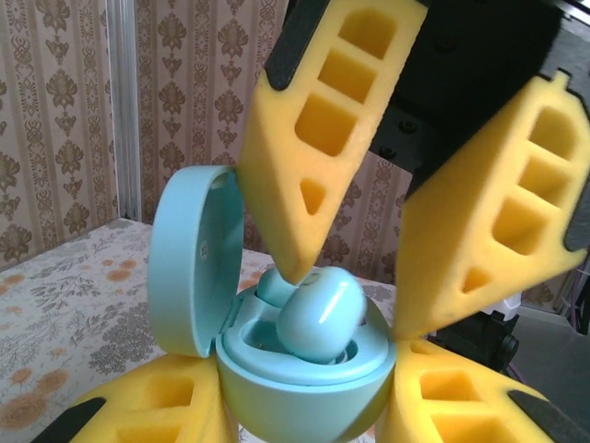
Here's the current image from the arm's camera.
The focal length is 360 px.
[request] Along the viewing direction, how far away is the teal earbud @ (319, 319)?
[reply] Roughly 6.8 cm
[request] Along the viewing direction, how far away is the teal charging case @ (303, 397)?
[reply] Roughly 6.1 cm
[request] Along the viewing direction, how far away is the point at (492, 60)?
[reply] Roughly 9.9 cm
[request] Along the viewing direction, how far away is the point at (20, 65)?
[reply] Roughly 61.1 cm
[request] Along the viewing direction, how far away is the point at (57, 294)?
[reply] Roughly 57.6 cm
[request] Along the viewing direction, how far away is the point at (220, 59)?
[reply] Roughly 75.2 cm
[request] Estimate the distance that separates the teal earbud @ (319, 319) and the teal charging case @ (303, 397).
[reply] Roughly 1.4 cm
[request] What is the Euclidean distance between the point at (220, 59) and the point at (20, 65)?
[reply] Roughly 35.2 cm
